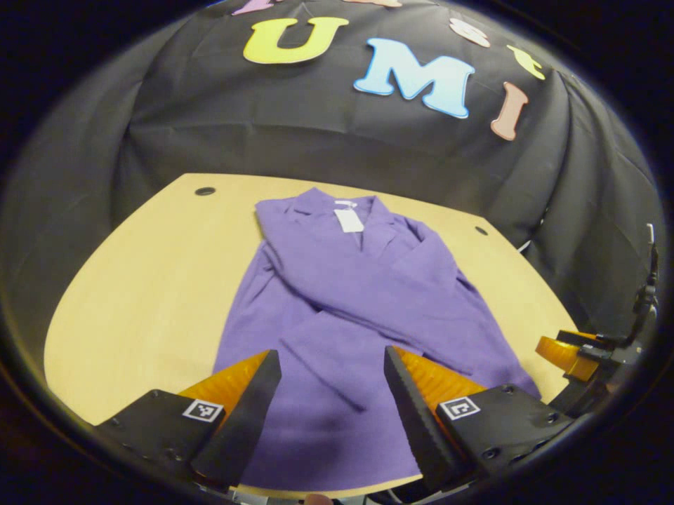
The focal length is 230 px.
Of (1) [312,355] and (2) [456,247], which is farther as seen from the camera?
(2) [456,247]

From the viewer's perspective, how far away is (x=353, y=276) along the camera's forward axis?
12.67 inches

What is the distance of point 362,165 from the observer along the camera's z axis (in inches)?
28.31

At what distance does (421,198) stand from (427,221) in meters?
0.216

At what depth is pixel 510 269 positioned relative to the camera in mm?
526

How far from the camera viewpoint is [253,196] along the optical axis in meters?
0.551

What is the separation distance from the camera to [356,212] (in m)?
0.557

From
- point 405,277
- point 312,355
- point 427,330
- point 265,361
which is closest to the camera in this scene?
point 265,361

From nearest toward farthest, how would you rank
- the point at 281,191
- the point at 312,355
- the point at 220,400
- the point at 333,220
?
the point at 220,400, the point at 312,355, the point at 333,220, the point at 281,191

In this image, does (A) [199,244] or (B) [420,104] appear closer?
(A) [199,244]

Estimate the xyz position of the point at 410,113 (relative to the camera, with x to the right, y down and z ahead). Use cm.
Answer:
(24.9, -53.1, 59.1)

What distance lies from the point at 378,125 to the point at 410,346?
720 mm

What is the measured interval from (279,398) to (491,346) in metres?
0.316

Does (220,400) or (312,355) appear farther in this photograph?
(312,355)

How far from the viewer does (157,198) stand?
0.459 metres

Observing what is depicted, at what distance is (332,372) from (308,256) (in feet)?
0.626

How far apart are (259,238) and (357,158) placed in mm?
499

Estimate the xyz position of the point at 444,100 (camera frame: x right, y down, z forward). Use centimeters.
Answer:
(37.4, -60.1, 53.8)

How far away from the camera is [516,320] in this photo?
1.134ft

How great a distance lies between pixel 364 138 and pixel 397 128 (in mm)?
122

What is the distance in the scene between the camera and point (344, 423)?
0.164 m

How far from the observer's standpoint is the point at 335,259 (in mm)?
347

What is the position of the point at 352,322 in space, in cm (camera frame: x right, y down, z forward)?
(2.0, 9.8, 26.5)
